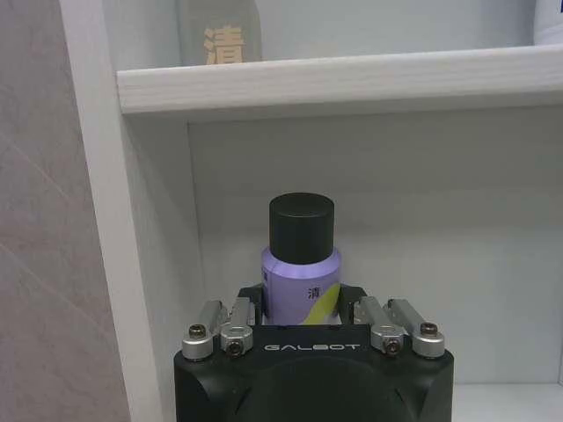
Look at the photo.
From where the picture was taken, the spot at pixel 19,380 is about 29.6 centimeters away.
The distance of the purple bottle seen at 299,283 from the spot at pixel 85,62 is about 13.9 centimeters.
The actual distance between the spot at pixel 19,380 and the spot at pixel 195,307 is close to 19.3 centimeters.
